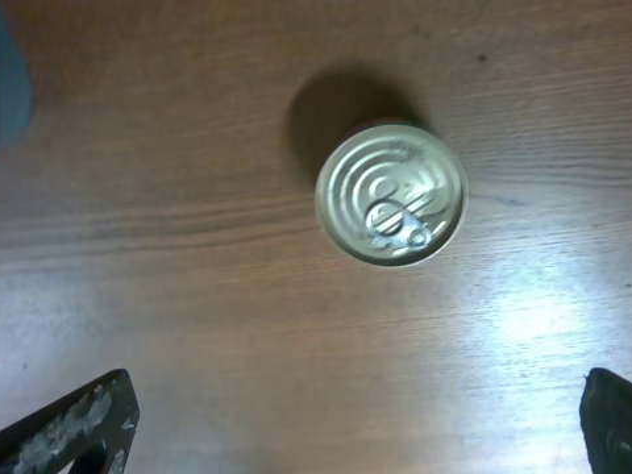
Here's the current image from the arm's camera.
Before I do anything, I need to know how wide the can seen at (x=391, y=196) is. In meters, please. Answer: roughly 0.074 m
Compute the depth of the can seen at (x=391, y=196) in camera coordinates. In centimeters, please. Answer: About 21.5 cm.
